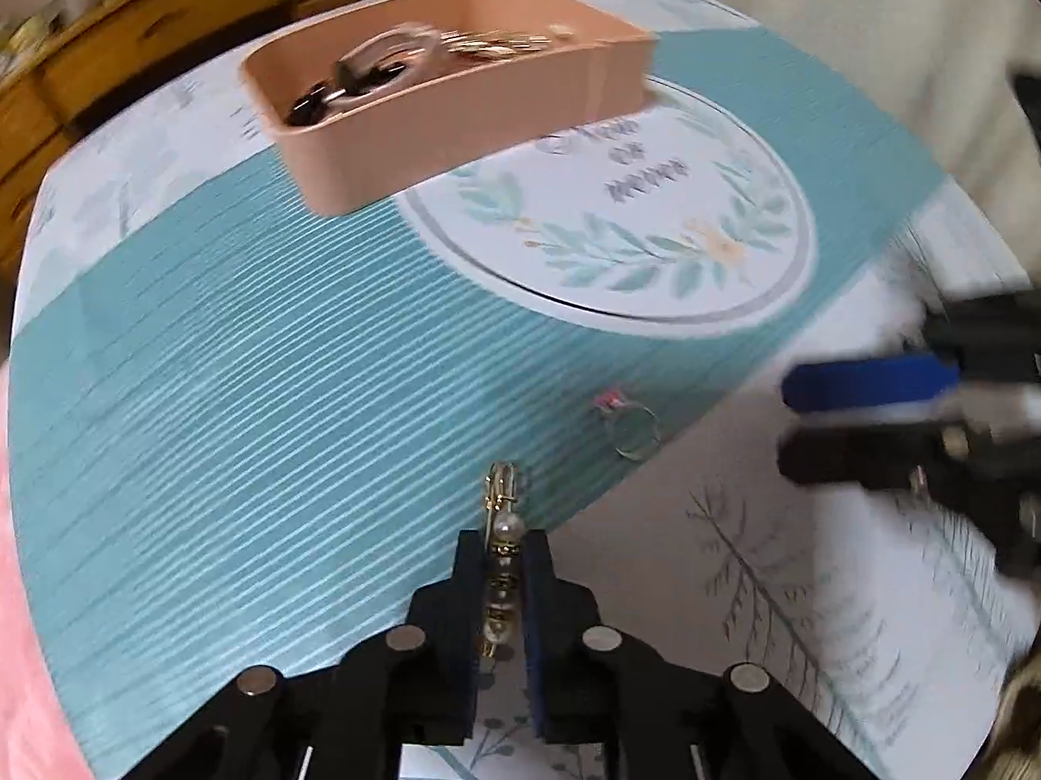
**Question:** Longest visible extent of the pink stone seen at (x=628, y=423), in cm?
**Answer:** 2.4 centimeters.

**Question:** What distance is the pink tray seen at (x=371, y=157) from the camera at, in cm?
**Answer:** 15.9 centimeters.

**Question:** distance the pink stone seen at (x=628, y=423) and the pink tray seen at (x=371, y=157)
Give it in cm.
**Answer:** 13.6 centimeters.

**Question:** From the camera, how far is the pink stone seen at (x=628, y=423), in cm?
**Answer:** 14.3 centimeters.

